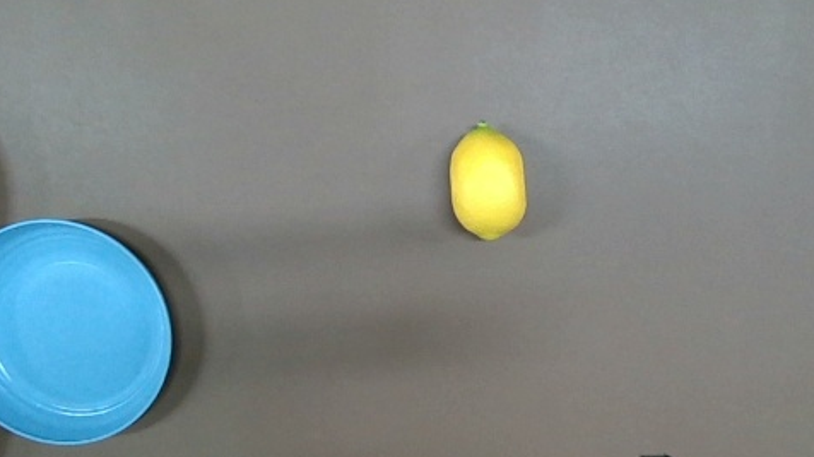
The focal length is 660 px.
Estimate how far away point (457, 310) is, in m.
0.57
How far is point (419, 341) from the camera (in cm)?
57.0
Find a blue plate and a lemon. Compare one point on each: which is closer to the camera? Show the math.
Blue plate: at (53, 315), depth ≈ 56.5 cm
Lemon: at (488, 163), depth ≈ 49.4 cm
Comparison: 49.4 < 56.5
Answer: lemon
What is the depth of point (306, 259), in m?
0.56
